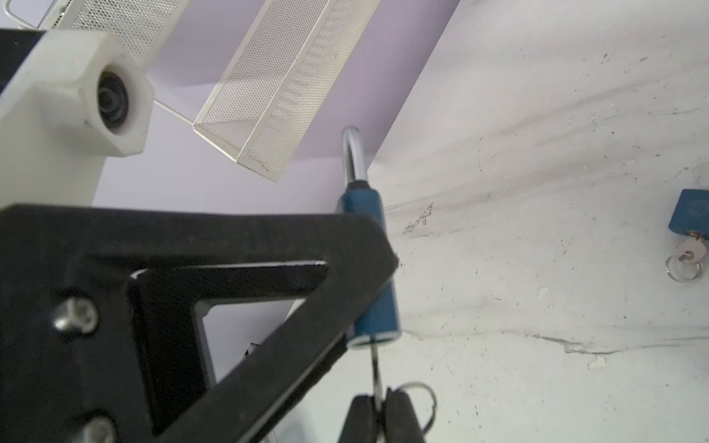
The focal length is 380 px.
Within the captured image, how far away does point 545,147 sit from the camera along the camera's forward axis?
0.321 metres

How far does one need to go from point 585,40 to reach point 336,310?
373mm

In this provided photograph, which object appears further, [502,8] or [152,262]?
[502,8]

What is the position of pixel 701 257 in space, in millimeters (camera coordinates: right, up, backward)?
(193, -19, -202)

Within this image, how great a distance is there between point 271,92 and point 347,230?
462 millimetres

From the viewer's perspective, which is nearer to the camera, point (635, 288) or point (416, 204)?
point (635, 288)

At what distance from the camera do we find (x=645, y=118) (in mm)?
259

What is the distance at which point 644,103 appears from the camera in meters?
0.263

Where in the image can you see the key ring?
[421,395]

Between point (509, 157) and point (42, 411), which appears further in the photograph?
point (509, 157)

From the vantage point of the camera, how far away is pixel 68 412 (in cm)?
6.8

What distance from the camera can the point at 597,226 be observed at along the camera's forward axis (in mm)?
258

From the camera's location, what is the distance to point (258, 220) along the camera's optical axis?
89 millimetres

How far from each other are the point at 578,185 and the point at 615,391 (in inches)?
5.39

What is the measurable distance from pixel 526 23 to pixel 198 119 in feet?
1.351

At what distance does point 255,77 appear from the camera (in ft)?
1.633

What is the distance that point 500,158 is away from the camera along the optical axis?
0.359 m

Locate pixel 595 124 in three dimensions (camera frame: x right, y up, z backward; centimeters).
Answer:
(19.3, 7.3, -28.9)
